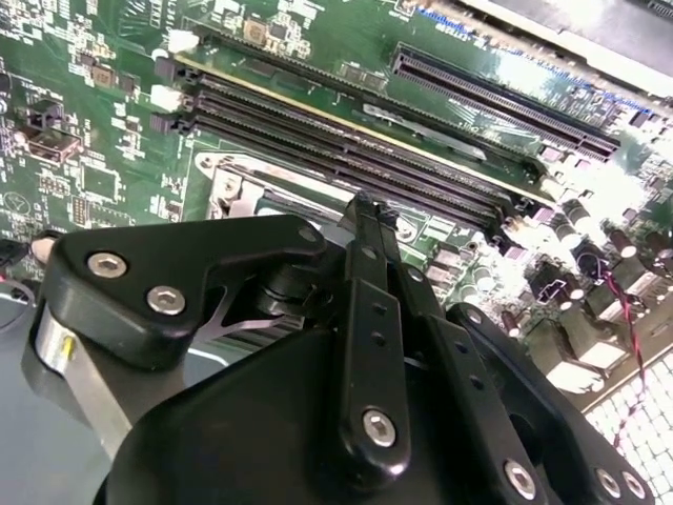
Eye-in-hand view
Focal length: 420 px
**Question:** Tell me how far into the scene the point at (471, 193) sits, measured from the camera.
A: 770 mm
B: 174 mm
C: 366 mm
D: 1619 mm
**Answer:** B

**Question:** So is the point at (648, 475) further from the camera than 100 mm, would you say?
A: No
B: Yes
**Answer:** B

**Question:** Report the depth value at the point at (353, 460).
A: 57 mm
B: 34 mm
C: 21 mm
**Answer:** A

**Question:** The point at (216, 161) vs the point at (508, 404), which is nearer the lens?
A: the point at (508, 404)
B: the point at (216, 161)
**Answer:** A

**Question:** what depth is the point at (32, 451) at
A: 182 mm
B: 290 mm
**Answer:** A

